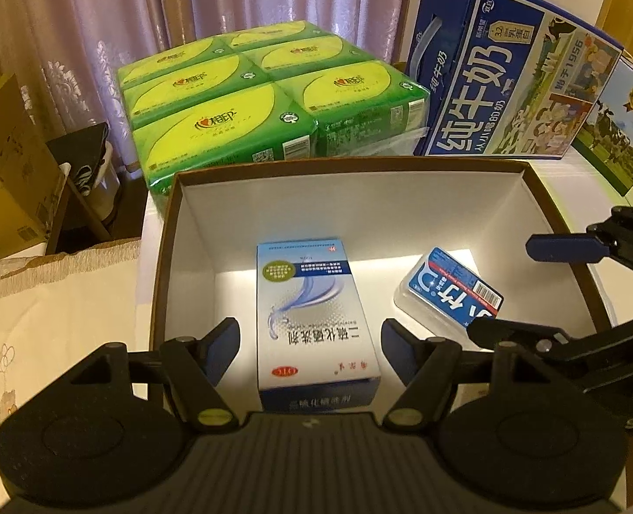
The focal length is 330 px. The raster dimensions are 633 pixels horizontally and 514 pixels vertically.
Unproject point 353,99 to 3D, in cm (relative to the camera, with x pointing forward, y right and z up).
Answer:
(25.3, 3.2, 13.4)

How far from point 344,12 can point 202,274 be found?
3.940 feet

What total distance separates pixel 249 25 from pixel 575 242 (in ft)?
4.17

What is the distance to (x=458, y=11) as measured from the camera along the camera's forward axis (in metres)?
0.20

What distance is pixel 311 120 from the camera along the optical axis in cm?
23.4

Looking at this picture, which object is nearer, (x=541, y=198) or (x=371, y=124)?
(x=541, y=198)

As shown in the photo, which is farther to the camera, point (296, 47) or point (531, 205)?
point (296, 47)

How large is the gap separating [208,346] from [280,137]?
167 millimetres

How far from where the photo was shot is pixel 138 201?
49.95 inches

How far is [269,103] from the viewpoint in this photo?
0.24 meters

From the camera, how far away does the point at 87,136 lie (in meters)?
1.03

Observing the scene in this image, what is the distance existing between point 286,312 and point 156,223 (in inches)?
7.10

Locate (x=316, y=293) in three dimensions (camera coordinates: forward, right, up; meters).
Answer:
(0.202, 0.000, -0.023)

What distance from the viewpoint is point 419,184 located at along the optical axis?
204mm

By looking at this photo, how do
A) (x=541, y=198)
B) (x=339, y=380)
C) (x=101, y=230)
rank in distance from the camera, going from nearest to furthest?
1. (x=339, y=380)
2. (x=541, y=198)
3. (x=101, y=230)

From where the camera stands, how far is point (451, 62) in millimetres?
245

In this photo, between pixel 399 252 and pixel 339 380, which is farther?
pixel 399 252

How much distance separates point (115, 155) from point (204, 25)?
27.81 inches

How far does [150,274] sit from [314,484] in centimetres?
26.4

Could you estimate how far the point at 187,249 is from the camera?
182 mm

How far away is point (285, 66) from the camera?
0.914 feet

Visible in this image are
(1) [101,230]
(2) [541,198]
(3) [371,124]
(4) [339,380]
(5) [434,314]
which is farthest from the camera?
(1) [101,230]

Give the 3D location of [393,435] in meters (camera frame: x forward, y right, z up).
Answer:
(0.055, 0.015, -0.035)
